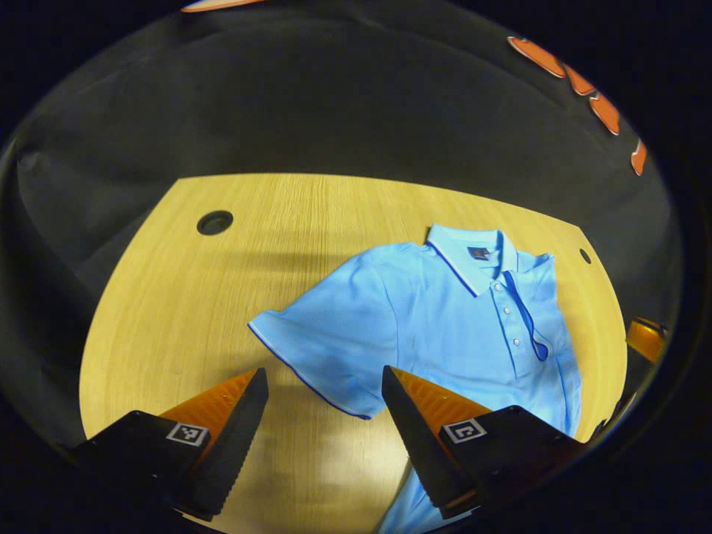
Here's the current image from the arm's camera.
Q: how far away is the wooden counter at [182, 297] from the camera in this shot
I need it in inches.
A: 8.7 in
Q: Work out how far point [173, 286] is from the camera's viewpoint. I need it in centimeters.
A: 22.7 cm
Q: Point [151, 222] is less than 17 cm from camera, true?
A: no
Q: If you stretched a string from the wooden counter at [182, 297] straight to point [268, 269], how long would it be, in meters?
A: 0.114 m
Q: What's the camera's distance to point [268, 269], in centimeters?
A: 26.7 cm
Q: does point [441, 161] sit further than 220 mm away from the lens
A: yes
